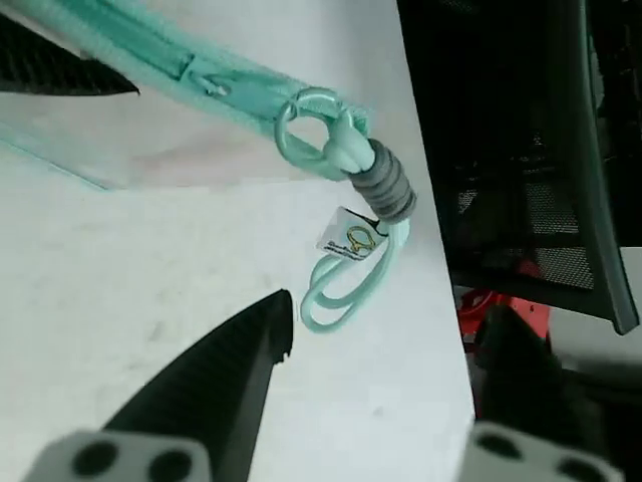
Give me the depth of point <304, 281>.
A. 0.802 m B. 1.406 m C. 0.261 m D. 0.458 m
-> D
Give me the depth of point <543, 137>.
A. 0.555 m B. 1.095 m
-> A
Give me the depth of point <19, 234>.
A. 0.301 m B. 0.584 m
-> A
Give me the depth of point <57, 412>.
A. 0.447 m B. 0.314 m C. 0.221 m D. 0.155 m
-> B
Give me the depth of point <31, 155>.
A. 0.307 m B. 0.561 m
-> A
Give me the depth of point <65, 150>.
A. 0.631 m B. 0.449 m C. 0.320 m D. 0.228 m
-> C
